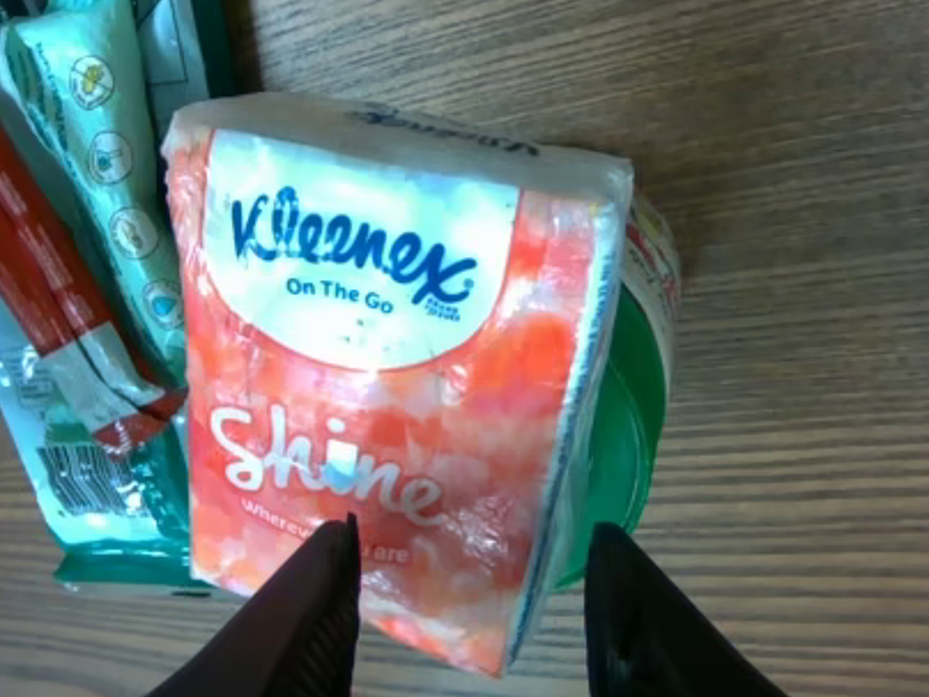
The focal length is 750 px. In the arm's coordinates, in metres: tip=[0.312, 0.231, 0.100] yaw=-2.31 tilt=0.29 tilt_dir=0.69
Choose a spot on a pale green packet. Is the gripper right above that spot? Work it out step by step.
Pale green packet: pixel (67, 54)
Going straight down, the gripper lands at: (472, 551)
Offset right in the picture: about -0.126 m
Offset up in the picture: about 0.051 m
Picture right, in the arm's axes = (cos(yaw), sin(yaw)) = (cos(-2.31), sin(-2.31)) = (-0.674, -0.739)
Picture up, in the arm's axes = (-sin(yaw), cos(yaw)) = (0.739, -0.674)
Move = offset right * picture right + offset up * picture up = -0.126 * (-0.674, -0.739) + 0.051 * (0.739, -0.674) = (0.123, 0.059) m
Goal = tip + move = (0.312, 0.231) + (0.123, 0.059) = (0.435, 0.290) m
Distance to move = sqrt(0.123^2 + 0.059^2) = 0.136 m
Lined up (within 0.02 m)? 0.136 >= 0.02, so no
